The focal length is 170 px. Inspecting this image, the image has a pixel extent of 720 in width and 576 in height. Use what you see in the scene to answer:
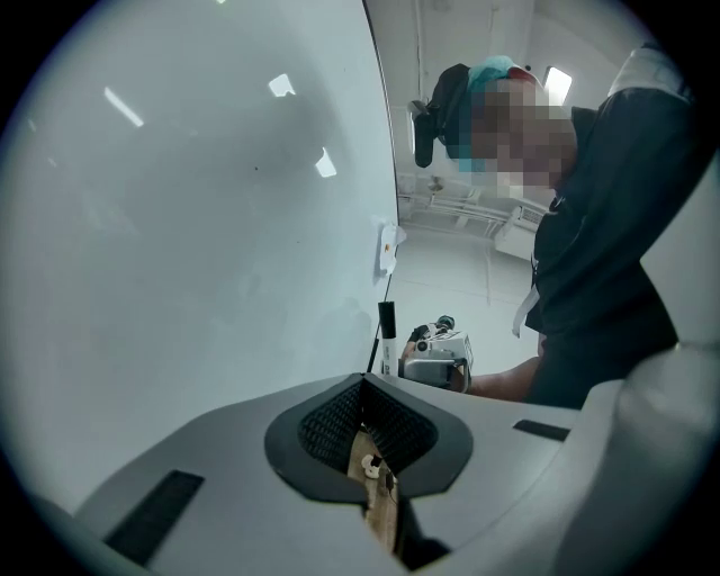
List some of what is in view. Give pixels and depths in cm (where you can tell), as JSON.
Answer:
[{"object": "board", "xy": [204, 226]}, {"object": "marker", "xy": [388, 335], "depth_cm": 17.1}]

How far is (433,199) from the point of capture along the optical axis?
6.881 feet

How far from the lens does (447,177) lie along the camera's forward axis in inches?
68.09

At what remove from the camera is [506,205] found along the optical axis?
5.667ft

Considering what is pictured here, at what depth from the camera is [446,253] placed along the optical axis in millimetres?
2358

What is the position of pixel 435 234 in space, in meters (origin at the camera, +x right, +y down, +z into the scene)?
(1.169, -0.849, 2.507)

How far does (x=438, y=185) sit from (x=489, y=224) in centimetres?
104.3

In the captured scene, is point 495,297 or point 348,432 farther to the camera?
point 495,297

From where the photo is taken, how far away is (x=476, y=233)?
2.343m

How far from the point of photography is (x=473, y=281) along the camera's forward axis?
213.2 cm

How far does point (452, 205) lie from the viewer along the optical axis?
2.084m

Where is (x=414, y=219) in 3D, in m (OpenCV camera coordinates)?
(0.847, -1.102, 2.575)

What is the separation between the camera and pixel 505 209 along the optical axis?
71.04 inches

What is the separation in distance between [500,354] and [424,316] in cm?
111.8

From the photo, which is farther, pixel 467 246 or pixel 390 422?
pixel 467 246

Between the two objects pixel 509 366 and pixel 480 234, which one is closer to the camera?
pixel 509 366

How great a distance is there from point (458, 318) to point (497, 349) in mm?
663

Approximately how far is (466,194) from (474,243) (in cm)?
82.7
